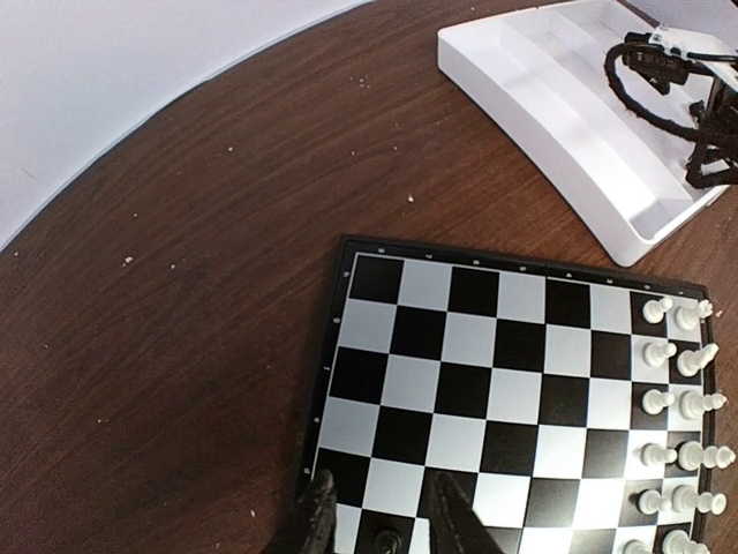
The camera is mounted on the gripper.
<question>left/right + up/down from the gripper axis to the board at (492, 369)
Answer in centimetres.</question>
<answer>6.6 centimetres to the right / 5.0 centimetres down</answer>
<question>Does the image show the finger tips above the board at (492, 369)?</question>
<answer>no</answer>
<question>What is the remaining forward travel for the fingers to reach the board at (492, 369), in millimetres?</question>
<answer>121 millimetres</answer>
